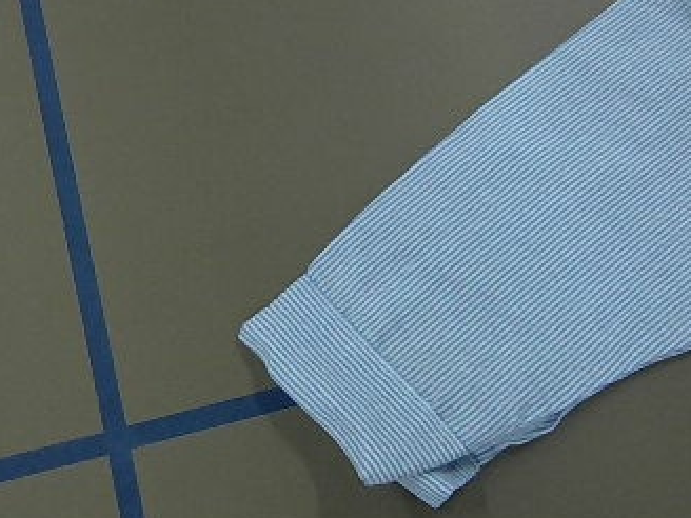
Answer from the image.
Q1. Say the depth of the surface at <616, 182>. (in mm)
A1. 474

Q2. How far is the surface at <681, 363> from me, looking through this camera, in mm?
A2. 458

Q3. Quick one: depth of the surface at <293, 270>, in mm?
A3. 454

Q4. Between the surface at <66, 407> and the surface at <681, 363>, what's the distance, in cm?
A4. 27.7

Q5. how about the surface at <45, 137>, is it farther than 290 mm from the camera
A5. Yes.

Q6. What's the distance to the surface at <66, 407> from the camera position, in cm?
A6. 43.1

